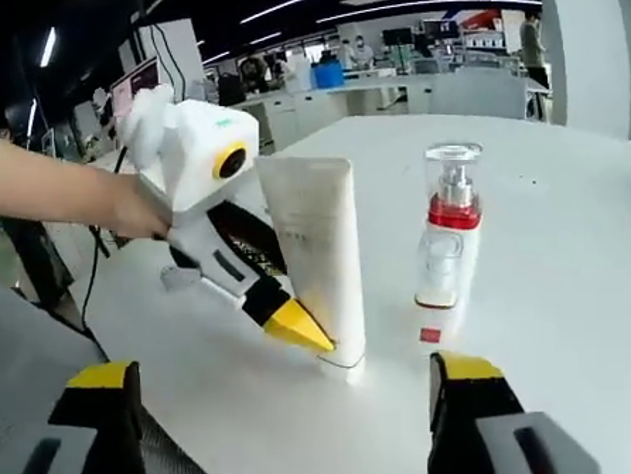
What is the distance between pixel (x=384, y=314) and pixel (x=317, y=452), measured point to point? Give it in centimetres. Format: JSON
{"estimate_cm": 14.9}

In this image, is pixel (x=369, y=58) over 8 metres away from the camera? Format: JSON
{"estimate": false}

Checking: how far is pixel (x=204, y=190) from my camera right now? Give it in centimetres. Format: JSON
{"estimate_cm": 16.6}

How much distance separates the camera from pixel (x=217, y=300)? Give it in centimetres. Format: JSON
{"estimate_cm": 34.9}

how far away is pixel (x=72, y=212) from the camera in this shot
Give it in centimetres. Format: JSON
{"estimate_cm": 18.0}

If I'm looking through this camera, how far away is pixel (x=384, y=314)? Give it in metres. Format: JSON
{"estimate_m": 0.286}

